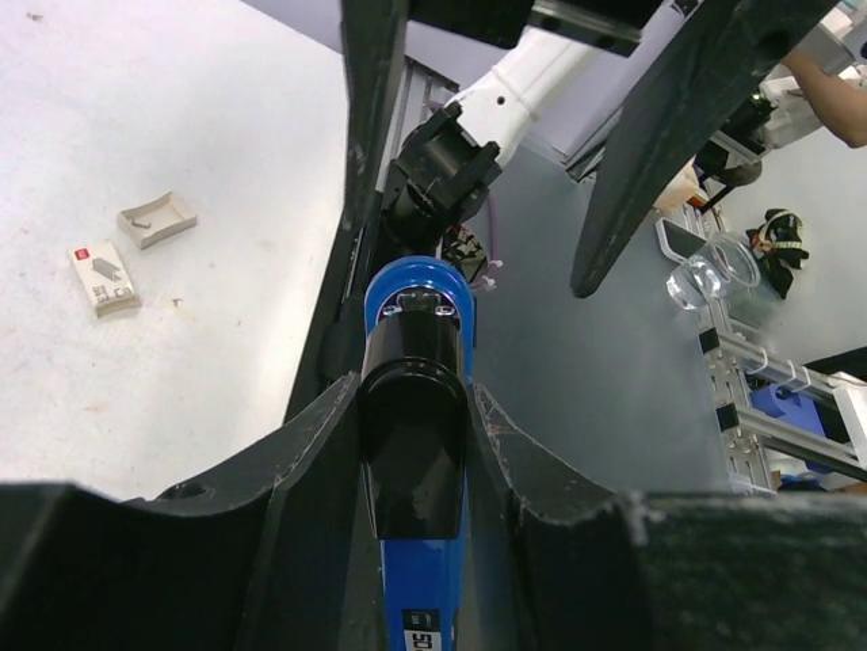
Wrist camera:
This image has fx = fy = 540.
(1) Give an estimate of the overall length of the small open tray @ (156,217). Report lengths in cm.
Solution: Approx. 5.2 cm.
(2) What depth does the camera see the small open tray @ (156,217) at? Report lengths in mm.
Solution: Approx. 442 mm.
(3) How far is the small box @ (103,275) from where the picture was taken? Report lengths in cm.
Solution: Approx. 38.4 cm.
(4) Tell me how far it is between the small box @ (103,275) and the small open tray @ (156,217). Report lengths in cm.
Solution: Approx. 8.0 cm.
